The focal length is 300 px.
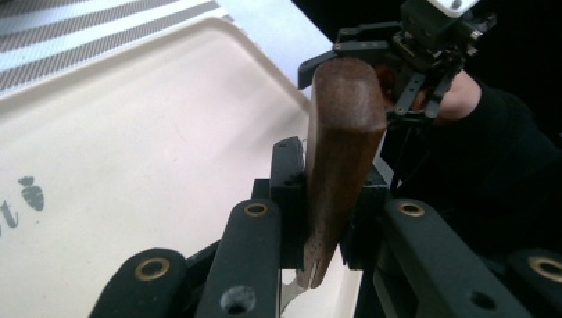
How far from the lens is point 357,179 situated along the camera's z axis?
0.214 ft

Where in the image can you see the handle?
(348, 109)

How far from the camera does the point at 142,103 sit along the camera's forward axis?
0.226 metres

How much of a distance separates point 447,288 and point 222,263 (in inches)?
1.57

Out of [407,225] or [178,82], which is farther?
[178,82]

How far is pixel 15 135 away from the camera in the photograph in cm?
16.6

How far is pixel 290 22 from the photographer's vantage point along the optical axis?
1.453 ft

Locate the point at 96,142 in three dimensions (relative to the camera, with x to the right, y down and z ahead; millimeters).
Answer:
(-118, -11, 192)

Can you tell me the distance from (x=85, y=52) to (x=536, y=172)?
0.454 meters

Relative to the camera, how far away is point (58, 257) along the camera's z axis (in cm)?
15.3

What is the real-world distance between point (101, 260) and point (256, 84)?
0.220 m

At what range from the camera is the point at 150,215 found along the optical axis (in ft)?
0.626

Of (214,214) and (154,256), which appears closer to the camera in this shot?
(154,256)

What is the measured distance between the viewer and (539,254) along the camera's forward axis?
0.199ft

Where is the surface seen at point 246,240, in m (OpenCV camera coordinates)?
(-0.007, 0.017, 0.064)

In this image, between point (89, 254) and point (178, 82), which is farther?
point (178, 82)

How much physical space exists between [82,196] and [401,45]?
0.866 feet

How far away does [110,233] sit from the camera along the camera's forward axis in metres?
0.172
